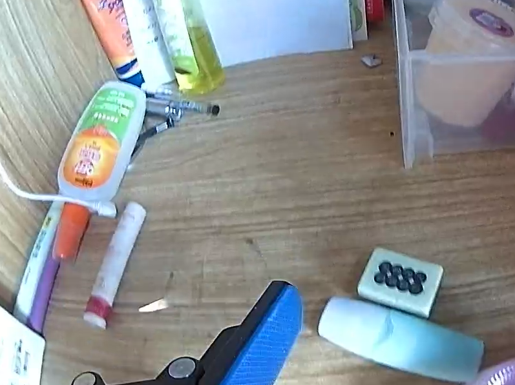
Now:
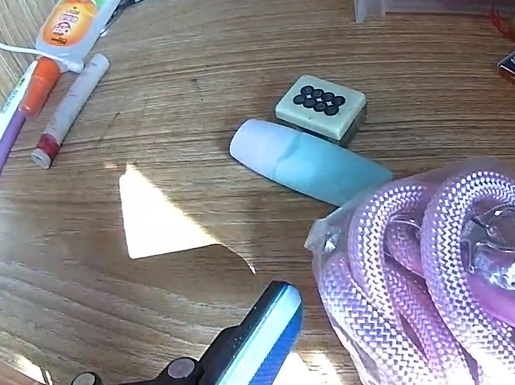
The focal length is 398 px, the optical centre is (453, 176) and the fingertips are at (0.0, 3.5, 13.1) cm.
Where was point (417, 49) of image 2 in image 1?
[473, 197]
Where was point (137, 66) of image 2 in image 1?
[179, 217]
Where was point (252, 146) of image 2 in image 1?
[344, 327]
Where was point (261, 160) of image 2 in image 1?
[357, 342]
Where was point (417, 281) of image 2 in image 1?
out of view
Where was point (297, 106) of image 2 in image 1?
[380, 286]
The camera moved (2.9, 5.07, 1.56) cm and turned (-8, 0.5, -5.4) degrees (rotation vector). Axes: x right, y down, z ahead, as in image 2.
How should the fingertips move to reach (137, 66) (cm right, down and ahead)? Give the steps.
Match in image 1: (179, 217)
Lens distortion: too large to triangulate
Depth ≈ 18.5 cm
Right of the camera ≈ -20.0 cm
Down from the camera ≈ -7.0 cm
Offset = (right, down, depth) − fingertips = (-20.0, -7.0, 18.5) − (0.0, 3.5, 13.1) = (-20.0, -10.5, 5.4) cm
Would closing now pinch that exact spot? no
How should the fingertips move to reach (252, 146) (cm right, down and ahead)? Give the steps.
Match in image 1: (344, 327)
Lens distortion: too large to triangulate
Depth ≈ 14.7 cm
Right of the camera ≈ -8.2 cm
Down from the camera ≈ -1.2 cm
Offset = (right, down, depth) − fingertips = (-8.2, -1.2, 14.7) − (0.0, 3.5, 13.1) = (-8.2, -4.7, 1.6) cm
Would closing now pinch that exact spot? no
